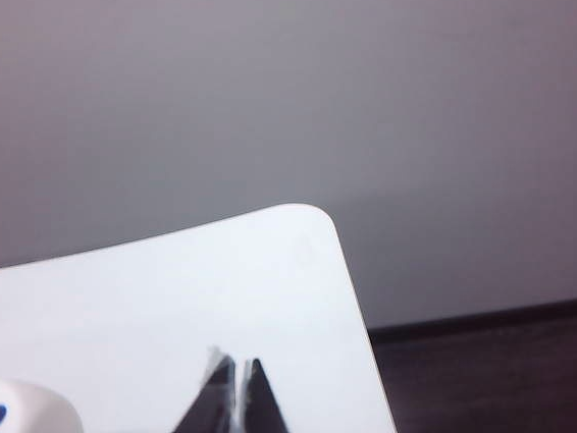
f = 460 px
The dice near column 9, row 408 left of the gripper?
Yes.
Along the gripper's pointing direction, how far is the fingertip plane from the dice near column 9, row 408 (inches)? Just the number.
3.3
